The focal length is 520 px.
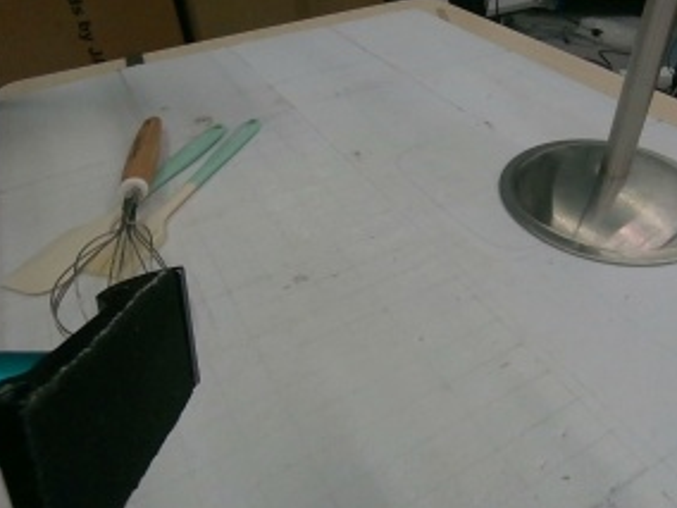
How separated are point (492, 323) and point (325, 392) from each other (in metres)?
0.095

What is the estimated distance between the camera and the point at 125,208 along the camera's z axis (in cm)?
36.5

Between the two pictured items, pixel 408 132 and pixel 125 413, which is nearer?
pixel 125 413

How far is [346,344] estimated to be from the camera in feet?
0.884

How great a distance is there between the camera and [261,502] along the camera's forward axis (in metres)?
0.212

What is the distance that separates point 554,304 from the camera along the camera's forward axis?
275mm

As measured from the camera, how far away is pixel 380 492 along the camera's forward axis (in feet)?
0.685

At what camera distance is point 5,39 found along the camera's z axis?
1680 mm

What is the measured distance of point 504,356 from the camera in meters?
0.253

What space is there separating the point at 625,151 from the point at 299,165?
23.2cm

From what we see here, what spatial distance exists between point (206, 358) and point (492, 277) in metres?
0.164

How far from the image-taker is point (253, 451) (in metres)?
0.229

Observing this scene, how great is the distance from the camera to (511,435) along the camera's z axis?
22.1 centimetres

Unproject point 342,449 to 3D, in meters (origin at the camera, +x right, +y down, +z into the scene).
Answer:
(0.002, 0.085, 0.225)

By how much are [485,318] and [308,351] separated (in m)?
0.095

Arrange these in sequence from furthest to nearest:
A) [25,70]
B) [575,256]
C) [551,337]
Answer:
1. [25,70]
2. [575,256]
3. [551,337]

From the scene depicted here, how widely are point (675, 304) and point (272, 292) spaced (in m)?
0.225

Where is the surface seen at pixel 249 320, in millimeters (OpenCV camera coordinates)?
(-48, 37, 289)

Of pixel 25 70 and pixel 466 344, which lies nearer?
pixel 466 344

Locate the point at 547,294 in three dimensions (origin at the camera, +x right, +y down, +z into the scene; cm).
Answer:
(11.7, 2.3, 28.1)

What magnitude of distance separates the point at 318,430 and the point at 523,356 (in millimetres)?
107

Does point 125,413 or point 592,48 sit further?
point 592,48

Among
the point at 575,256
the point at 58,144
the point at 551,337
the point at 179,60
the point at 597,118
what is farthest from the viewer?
the point at 179,60
